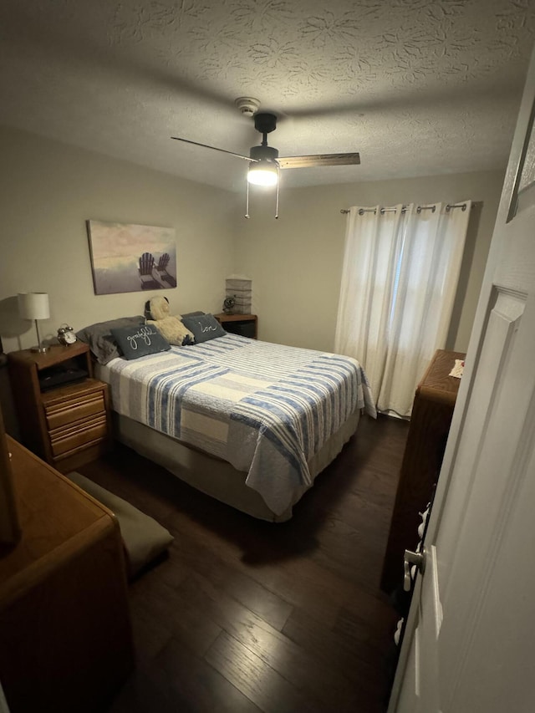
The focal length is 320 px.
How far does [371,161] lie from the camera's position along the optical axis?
2.65 m

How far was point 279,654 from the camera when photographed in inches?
53.5

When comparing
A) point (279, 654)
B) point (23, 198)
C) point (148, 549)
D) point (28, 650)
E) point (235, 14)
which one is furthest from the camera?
point (23, 198)

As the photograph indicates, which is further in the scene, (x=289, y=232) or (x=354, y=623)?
(x=289, y=232)

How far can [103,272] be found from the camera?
2.94 meters

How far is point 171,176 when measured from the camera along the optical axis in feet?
11.0

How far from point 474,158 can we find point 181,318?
3031mm

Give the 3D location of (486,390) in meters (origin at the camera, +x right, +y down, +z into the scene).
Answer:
(0.39, 0.06, 0.56)

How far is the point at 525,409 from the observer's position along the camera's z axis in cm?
36

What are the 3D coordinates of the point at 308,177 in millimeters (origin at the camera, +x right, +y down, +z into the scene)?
(416, -1835, 3238)

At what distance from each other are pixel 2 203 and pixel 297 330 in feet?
10.00

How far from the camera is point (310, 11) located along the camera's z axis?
1.09 metres

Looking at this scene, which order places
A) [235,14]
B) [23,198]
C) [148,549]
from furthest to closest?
[23,198], [148,549], [235,14]

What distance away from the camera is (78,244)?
2748 mm

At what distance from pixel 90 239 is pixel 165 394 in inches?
64.8

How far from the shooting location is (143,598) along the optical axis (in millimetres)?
1564

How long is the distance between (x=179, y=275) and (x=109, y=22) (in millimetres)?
2573

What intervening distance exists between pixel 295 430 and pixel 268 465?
10.1 inches

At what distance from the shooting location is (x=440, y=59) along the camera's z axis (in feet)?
4.29

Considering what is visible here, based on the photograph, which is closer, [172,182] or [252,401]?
[252,401]

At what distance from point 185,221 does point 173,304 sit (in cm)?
96

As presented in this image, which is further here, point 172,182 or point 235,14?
point 172,182

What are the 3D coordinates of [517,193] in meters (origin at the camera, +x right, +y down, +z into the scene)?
(0.44, -0.29, 0.56)
